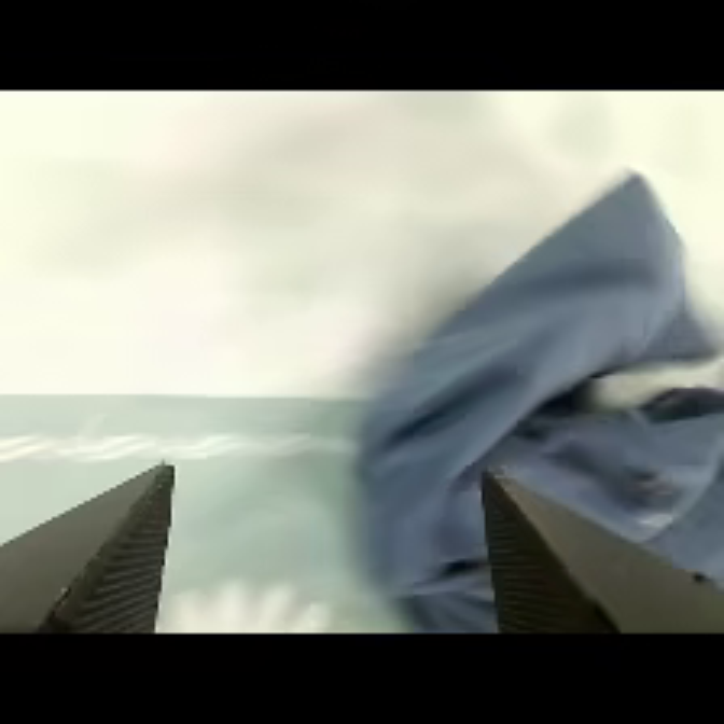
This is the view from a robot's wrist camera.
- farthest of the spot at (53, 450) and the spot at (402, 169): The spot at (402, 169).
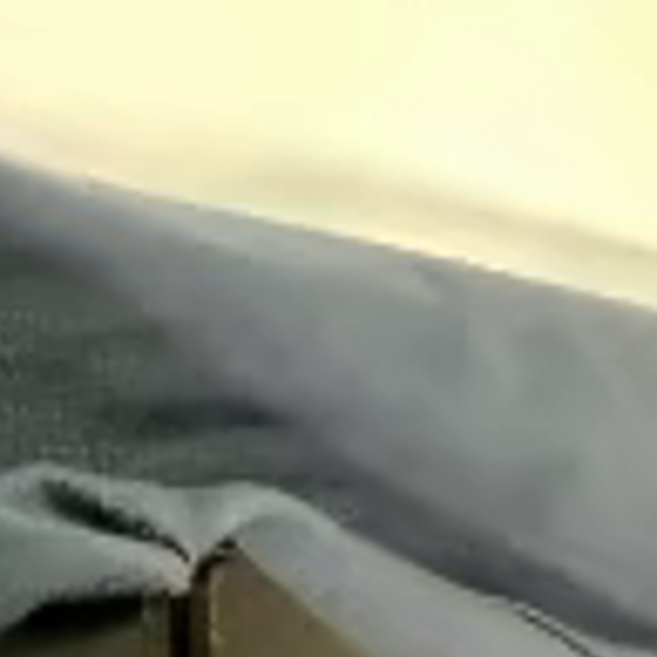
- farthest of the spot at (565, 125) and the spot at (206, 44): The spot at (565, 125).
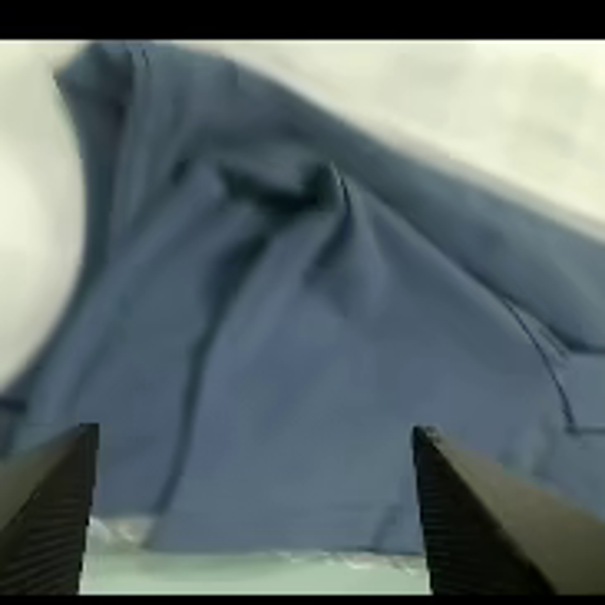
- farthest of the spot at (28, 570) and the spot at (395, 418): The spot at (395, 418).
